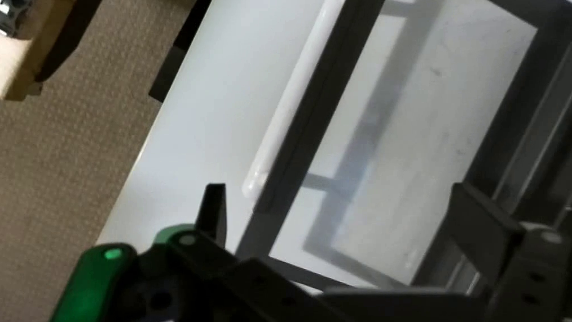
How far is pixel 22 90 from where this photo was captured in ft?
1.214

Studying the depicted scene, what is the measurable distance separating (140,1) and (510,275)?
1.206 metres

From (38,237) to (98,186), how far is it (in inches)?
9.69

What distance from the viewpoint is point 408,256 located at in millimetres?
374

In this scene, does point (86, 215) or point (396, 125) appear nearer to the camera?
point (396, 125)

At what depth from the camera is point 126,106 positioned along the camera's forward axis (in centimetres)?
114.3

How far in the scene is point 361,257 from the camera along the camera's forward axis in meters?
0.375

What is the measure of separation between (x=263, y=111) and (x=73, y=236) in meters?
1.054

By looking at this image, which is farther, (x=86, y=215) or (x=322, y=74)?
(x=86, y=215)

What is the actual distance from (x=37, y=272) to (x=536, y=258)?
4.555 ft

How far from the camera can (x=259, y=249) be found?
0.325 m

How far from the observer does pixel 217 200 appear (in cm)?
13.9

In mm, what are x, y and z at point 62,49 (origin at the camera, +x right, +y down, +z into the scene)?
(-227, -113, 406)

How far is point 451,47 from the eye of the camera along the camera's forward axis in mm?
353

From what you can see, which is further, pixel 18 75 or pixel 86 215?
pixel 86 215

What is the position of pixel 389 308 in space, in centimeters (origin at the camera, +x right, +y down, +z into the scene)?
(2.3, 3.2, 9.3)

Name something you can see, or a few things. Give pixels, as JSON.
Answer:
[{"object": "probably slick white handle", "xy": [300, 86]}]

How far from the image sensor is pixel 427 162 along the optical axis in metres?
0.364
